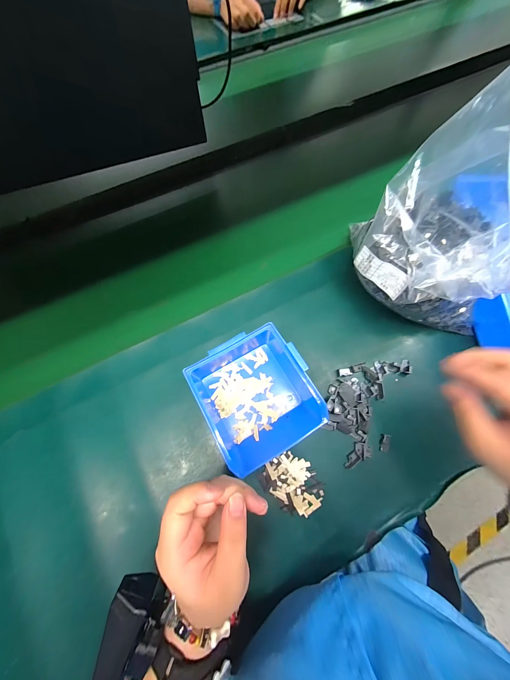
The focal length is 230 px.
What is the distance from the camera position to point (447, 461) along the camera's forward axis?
288 millimetres

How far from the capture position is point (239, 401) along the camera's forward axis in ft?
1.031

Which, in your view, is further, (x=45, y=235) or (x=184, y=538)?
(x=45, y=235)

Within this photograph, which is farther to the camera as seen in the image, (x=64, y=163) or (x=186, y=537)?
(x=64, y=163)

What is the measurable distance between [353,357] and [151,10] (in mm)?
595

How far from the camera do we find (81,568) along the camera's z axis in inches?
10.35

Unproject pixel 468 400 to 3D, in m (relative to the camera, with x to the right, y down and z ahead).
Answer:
(0.184, 0.053, 0.201)

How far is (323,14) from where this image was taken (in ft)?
2.445

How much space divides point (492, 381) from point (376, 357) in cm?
14.6

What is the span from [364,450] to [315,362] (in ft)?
0.413

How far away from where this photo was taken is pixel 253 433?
0.975ft

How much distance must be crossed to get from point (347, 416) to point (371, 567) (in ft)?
0.556

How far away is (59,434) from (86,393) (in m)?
0.059

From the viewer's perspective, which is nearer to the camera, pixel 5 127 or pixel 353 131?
pixel 5 127

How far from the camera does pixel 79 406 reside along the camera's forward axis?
31.2 centimetres

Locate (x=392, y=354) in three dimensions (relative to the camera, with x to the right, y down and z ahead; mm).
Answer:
(202, 21, 341)

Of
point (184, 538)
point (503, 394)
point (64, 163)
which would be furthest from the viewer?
point (64, 163)

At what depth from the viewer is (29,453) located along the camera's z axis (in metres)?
0.296

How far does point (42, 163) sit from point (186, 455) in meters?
0.496

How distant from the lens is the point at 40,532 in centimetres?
27.5

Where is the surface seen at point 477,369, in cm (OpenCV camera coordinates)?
(19.2, 2.5, 20.2)

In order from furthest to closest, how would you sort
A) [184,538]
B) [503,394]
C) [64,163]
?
[64,163] → [503,394] → [184,538]

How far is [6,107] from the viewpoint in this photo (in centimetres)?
30.7
